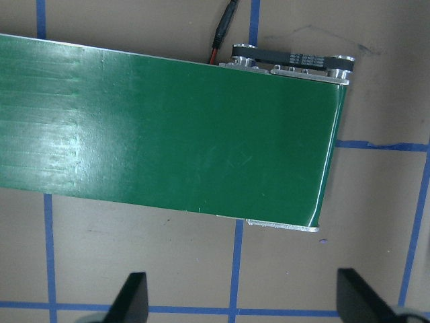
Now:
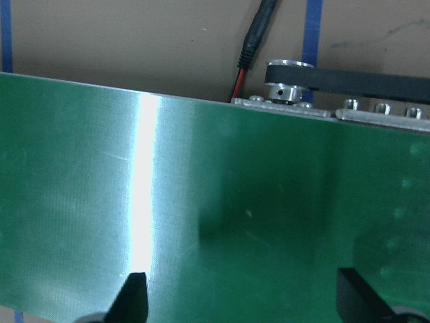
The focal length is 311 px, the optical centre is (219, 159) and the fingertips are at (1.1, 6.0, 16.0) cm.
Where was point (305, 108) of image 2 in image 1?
[256, 68]
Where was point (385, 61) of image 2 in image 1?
[293, 46]
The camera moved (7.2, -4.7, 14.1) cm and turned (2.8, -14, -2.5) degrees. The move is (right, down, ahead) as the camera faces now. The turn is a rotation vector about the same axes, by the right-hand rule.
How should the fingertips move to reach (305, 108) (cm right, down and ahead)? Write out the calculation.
Same point in image 1: (256, 68)
Lens distortion: small
Without the rotation = (256, 68) rotated by (-2.8, 14, 2.5) degrees = (340, 83)
Shift in x = 340 - 305 = 35 px
Pixels from centre = 340 - 219 = 121 px
Depth = (focal length * move right - pixels from centre * move ahead) / shift = (311 * 7.2 - 121 * 14.1) / 35 = (2239.2 - 1706.1) / 35 = 533.1 / 35 = 15.2 cm
Right of the camera = (x - centre x) * depth / focal length = (305 - 219) * 15.2 / 311 = 4.2 cm
Down from the camera = (y - centre y) * depth / focal length = (108 - 159) * 15.2 / 311 = -2.5 cm
From the fingertips = (right, down, depth) - fingertips = (4.2, -2.5, 15.2) - (1.1, 6.0, 16.0) = (3.1, -8.5, -0.8) cm
Would closing now pinch that exact spot? no
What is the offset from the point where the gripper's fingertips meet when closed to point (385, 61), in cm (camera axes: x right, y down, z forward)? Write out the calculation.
Same point in image 1: (293, 46)
Lens distortion: small
Without the rotation = (293, 46) rotated by (-2.8, 14, 2.5) degrees = (383, 58)
Shift in y = 58 - 61 = -3 px, too small to triangulate
Estimated depth ≈ 20.1 cm
Right of the camera = (x - centre x) * depth / focal length = (385 - 219) * 20.1 / 311 = 10.7 cm
Down from the camera = (y - centre y) * depth / focal length = (61 - 159) * 20.1 / 311 = -6.3 cm
From the fingertips = (right, down, depth) - fingertips = (10.7, -6.3, 20.1) - (1.1, 6.0, 16.0) = (9.6, -12.3, 4.1) cm
Would closing now pinch that exact spot? no
